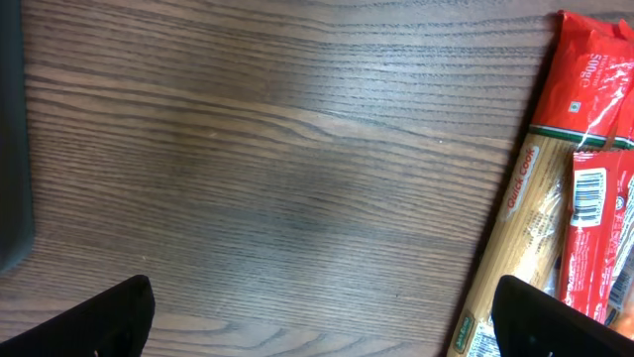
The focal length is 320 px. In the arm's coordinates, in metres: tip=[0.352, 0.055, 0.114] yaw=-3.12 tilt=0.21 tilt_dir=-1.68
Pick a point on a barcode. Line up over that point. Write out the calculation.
Barcode: at (588, 194)
Spot straight below the gripper: (311, 185)
Error right in the image ≈ 0.150 m
Error up in the image ≈ 0.008 m, ignoring height (the point only appears below the landing spot because of the viewpoint)
Image right, in the arm's axes = (cos(yaw), sin(yaw)) = (cos(-3.12), sin(-3.12)) = (-1.000, -0.022)
Image up, in the arm's axes = (-sin(yaw), cos(yaw)) = (0.022, -1.000)
Move = error right × image right + error up × image up = 0.150 × (-1.000, -0.022) + 0.008 × (0.022, -1.000) = (-0.150, -0.011) m
Goal = tip + move = (0.352, 0.055) + (-0.150, -0.011) = (0.202, 0.044) m
Distance to move = √((-0.150)² + (-0.011)²) = 0.150 m
Lined up to begin with (within 0.02 m)? 0.150 ≥ 0.02, so no
